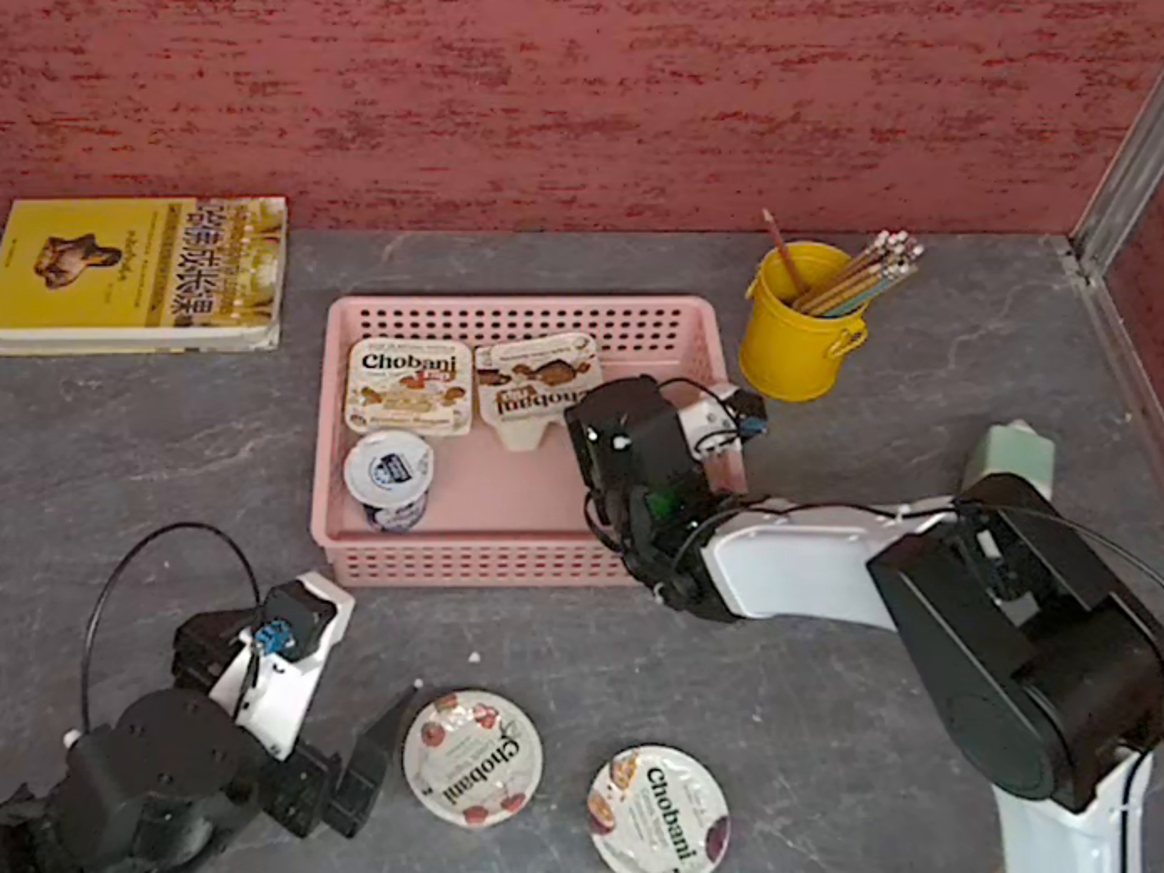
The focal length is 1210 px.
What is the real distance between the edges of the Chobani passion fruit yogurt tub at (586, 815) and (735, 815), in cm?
10.0
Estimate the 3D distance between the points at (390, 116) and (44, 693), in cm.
58.9
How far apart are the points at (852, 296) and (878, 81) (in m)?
0.23
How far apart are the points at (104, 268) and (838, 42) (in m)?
0.71
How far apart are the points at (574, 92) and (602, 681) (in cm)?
53.3
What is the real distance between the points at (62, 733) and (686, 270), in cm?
70.7
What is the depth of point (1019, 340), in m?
1.16
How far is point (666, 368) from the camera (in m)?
1.11
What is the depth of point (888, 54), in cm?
109.8
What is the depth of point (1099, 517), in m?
1.04
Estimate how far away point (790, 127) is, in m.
1.17
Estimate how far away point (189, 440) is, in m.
1.08
